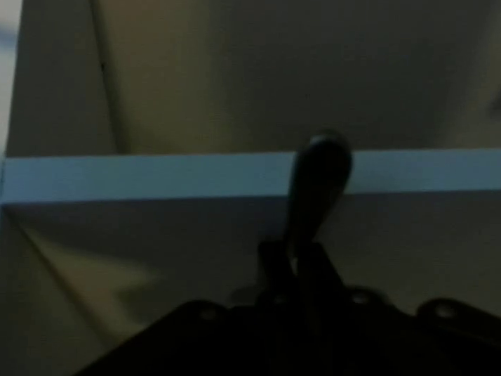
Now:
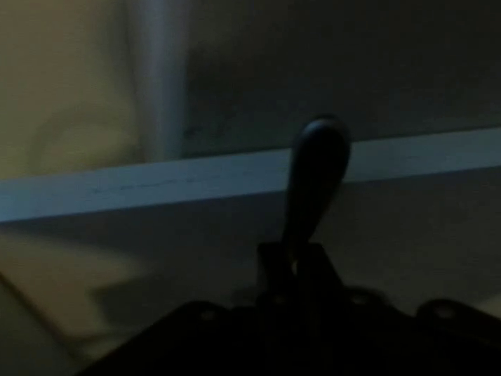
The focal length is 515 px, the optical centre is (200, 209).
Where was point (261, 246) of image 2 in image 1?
on the gripper
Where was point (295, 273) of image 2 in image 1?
on the gripper
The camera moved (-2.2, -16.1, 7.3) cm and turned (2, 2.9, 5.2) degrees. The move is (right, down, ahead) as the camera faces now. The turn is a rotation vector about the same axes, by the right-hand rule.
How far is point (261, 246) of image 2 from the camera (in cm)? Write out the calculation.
Match in image 1: it moves with the camera, so can't triangulate
Depth ≈ 16.6 cm
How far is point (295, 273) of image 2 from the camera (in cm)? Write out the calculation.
Match in image 1: it moves with the camera, so can't triangulate
Depth ≈ 14.7 cm
